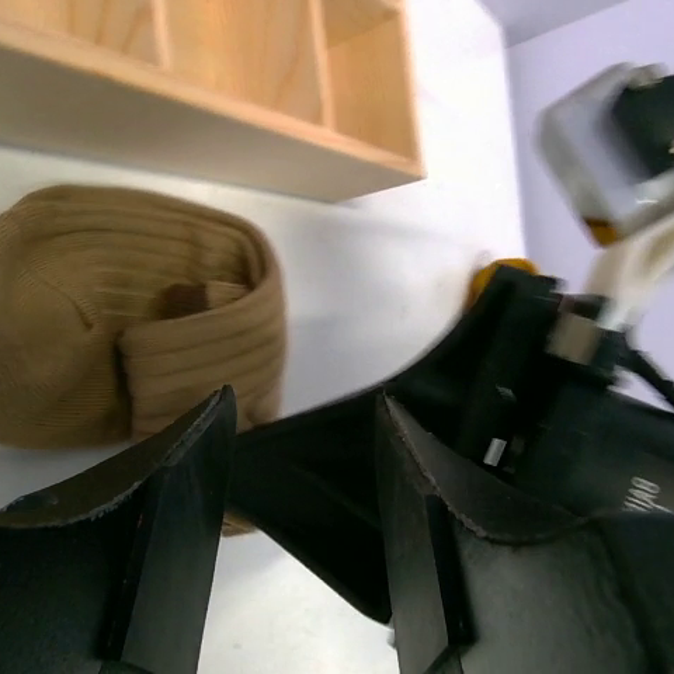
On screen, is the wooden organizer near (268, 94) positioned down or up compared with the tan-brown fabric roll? up
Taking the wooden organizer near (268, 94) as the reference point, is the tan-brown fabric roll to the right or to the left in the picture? left
